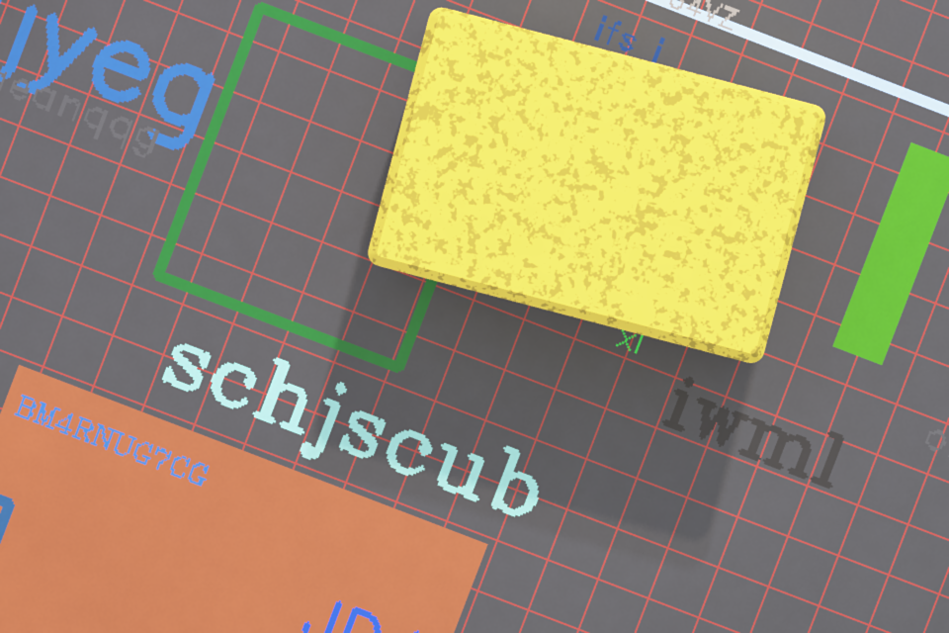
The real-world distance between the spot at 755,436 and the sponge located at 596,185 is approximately 0.074 metres.
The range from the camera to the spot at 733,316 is 0.515 metres.
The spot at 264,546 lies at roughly 0.549 metres from the camera.
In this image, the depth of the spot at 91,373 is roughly 0.549 metres.
